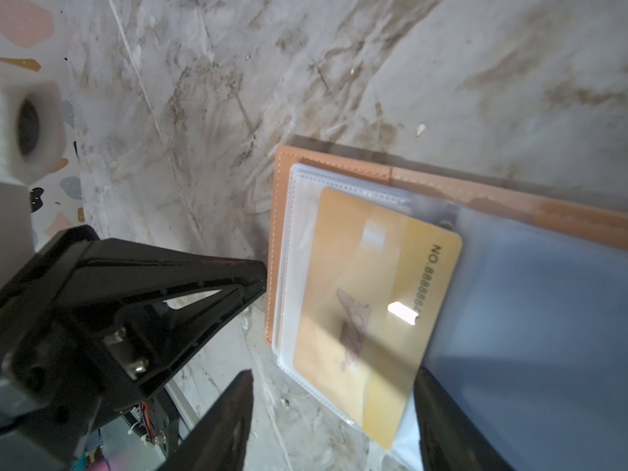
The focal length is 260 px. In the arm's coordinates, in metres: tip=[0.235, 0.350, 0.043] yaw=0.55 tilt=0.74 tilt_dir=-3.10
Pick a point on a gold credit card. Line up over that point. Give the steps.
Gold credit card: pixel (378, 293)
Going straight down, the gripper lands at: (362, 361)
Gap right in the picture ≈ 0.007 m
Gap up in the picture ≈ 0.029 m
Picture right, in the arm's axes = (cos(yaw), sin(yaw)) = (cos(0.55), sin(0.55)) = (0.853, 0.523)
Picture up, in the arm's axes = (-sin(yaw), cos(yaw)) = (-0.523, 0.853)
Move = gap right × picture right + gap up × picture up = 0.007 × (0.853, 0.523) + 0.029 × (-0.523, 0.853) = (-0.009, 0.028) m
New position = tip + move = (0.235, 0.350) + (-0.009, 0.028) = (0.226, 0.378) m
Length of the move = √((-0.009)² + 0.028²) = 0.029 m
Lined up before moving (within 0.02 m)? 0.029 ≥ 0.02, so no
